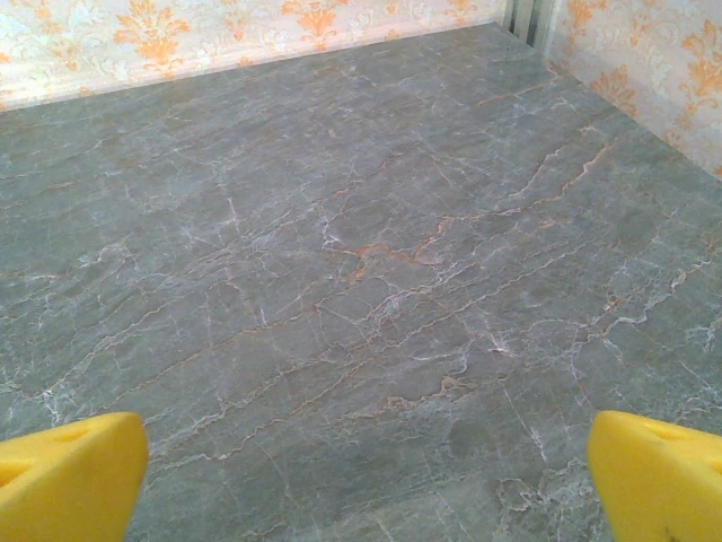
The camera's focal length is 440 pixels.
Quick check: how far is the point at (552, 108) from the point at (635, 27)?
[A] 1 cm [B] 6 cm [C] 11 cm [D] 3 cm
C

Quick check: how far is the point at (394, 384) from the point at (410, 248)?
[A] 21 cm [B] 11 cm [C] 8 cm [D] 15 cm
C

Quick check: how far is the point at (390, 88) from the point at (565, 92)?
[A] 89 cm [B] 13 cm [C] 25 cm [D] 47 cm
B

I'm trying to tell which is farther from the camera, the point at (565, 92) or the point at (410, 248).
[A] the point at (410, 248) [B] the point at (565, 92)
B

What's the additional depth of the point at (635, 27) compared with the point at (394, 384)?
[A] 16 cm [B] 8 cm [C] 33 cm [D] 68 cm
A

